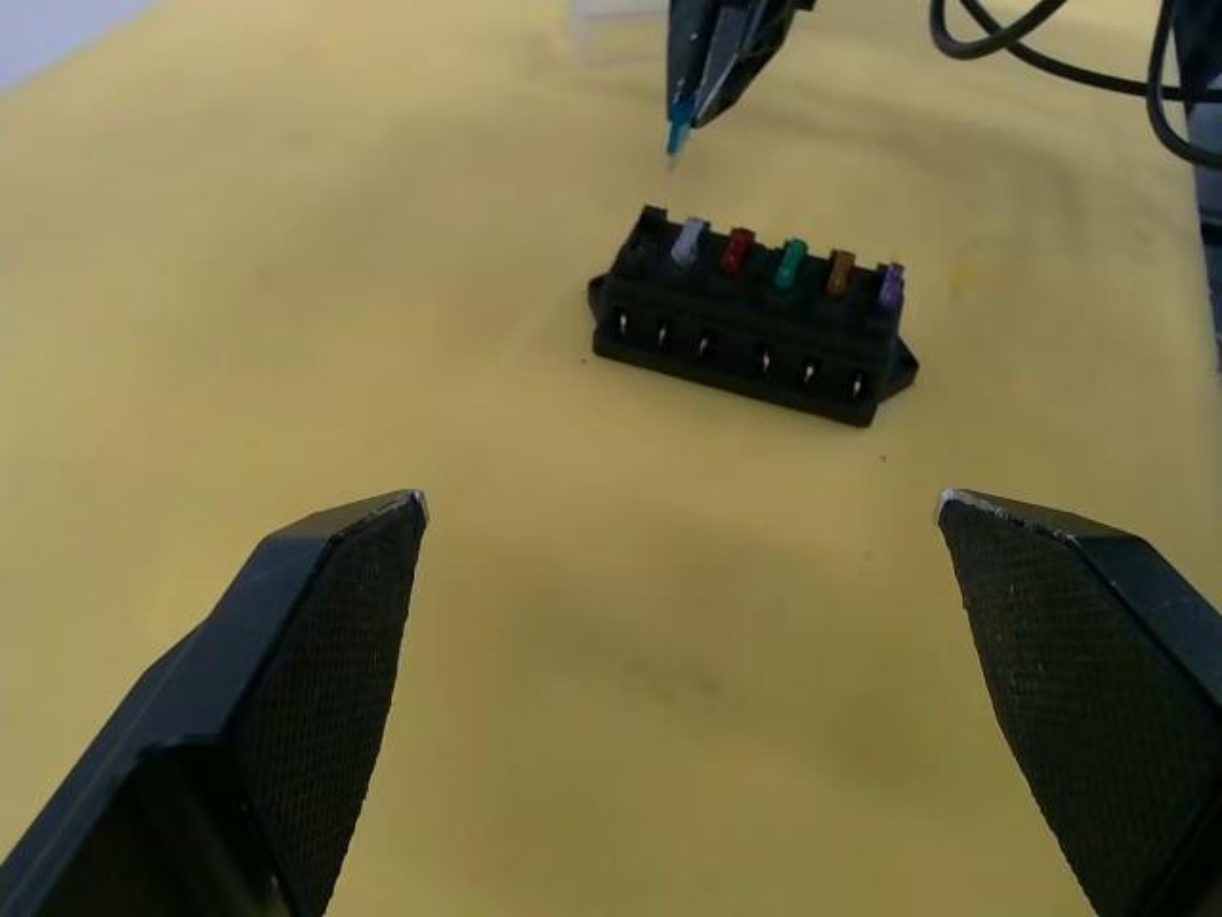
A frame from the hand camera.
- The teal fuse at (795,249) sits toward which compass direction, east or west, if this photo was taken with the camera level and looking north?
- East
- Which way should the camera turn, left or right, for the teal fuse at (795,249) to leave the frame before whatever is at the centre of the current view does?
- Left
